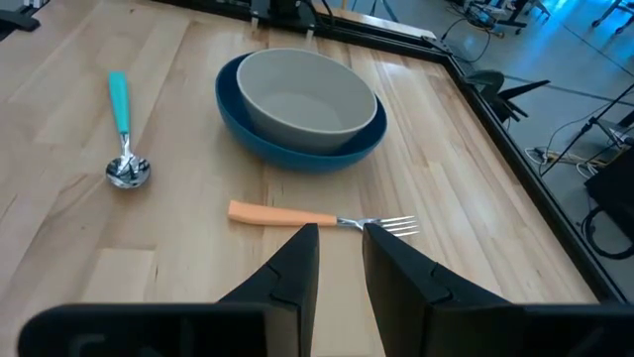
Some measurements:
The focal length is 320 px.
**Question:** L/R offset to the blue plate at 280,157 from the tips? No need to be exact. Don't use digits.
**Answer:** Left: five centimetres.

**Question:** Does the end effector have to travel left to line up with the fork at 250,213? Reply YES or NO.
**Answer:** YES.

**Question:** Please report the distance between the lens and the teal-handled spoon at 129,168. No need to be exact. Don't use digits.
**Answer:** Thirty-one centimetres.

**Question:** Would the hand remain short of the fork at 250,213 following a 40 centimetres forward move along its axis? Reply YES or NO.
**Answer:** NO.

